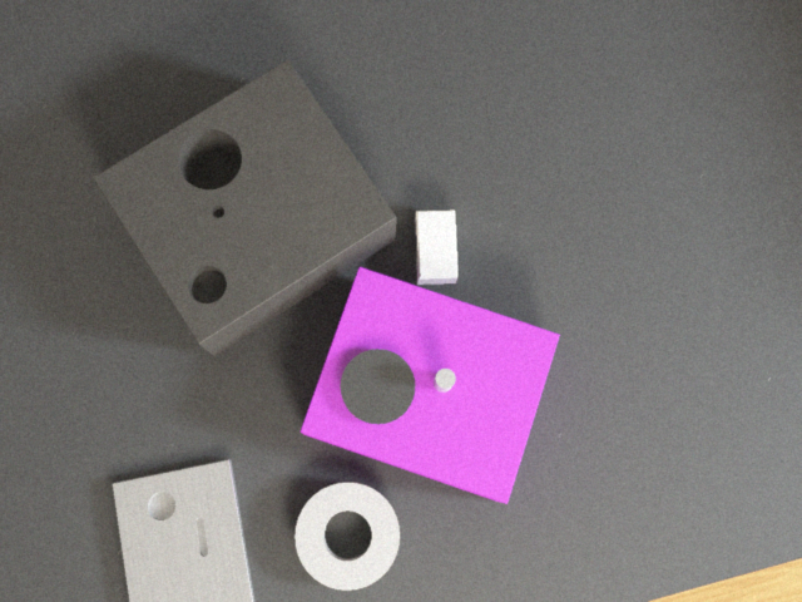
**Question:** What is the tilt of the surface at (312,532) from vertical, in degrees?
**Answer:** 90

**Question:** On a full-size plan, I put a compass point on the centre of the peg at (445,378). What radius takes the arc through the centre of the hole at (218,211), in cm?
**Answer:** 18.1

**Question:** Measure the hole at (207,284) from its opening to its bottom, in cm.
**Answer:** 1.4

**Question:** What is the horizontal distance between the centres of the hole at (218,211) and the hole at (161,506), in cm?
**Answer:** 19.1

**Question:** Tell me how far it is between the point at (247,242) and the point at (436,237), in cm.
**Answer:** 13.0

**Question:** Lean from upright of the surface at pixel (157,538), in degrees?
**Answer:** 90

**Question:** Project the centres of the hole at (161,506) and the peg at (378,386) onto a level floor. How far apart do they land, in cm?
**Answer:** 16.1

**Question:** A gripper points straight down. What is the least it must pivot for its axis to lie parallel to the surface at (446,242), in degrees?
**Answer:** 90

